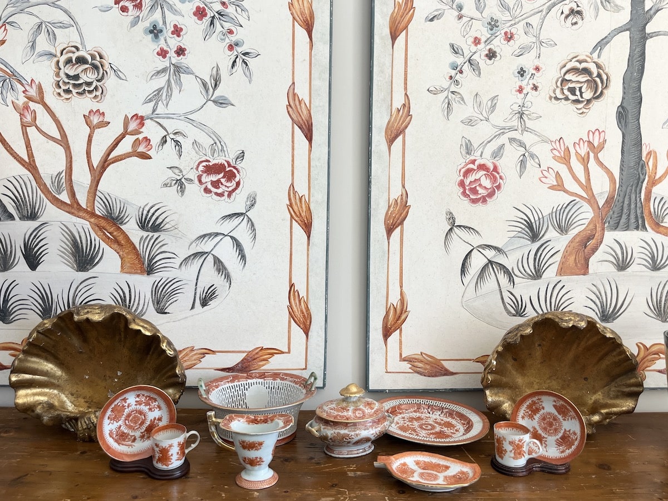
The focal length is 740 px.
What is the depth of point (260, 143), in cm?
147.4
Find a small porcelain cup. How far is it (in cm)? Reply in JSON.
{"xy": [514, 444], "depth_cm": 125.4}
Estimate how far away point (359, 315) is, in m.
1.518
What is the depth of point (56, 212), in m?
1.464
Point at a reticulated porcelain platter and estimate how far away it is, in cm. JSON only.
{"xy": [435, 421], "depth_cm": 143.0}
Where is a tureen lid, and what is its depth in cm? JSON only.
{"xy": [350, 406], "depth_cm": 132.5}
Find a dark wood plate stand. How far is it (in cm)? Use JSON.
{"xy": [150, 468], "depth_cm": 125.0}
